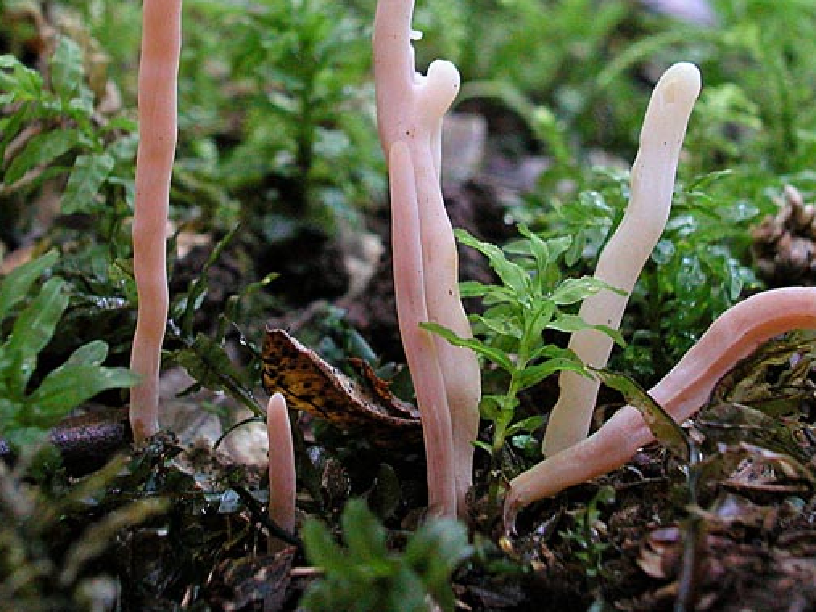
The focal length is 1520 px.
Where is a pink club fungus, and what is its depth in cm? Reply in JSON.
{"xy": [420, 194], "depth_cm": 15.5}
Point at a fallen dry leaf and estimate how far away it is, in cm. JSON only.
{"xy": [337, 393], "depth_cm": 15.8}
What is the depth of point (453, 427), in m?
0.16
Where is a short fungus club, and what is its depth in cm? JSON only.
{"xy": [628, 247], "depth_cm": 15.4}
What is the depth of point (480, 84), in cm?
26.3
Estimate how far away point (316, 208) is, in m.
0.21
